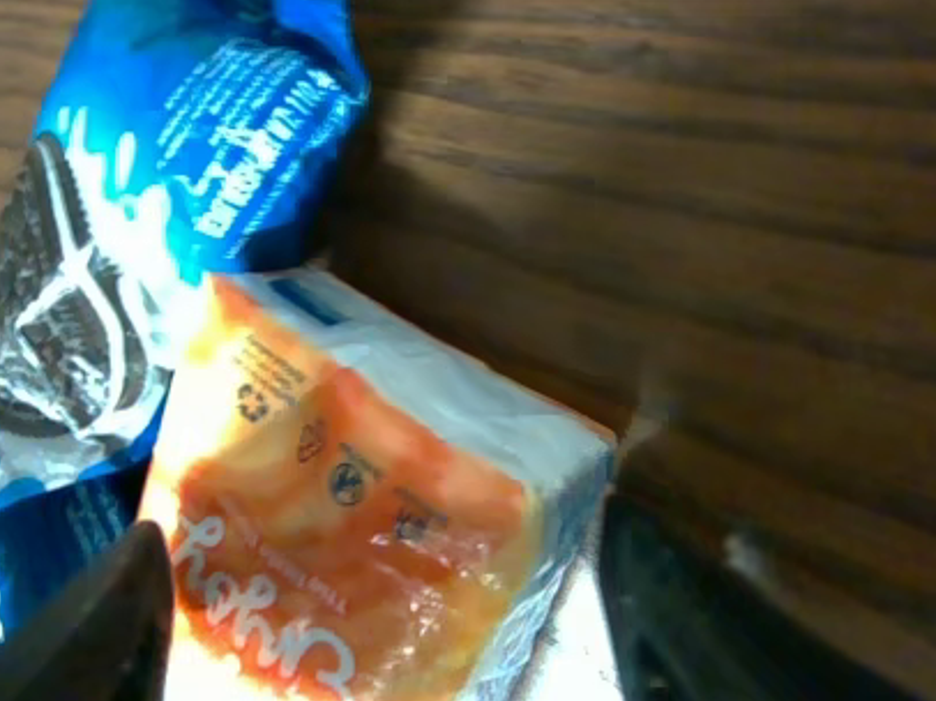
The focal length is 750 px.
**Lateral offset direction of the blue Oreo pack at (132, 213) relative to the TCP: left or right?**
Left

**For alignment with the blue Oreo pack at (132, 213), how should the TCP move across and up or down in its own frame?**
3.1 cm left and 4.1 cm up

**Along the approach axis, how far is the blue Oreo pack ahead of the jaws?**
Around 2.2 cm

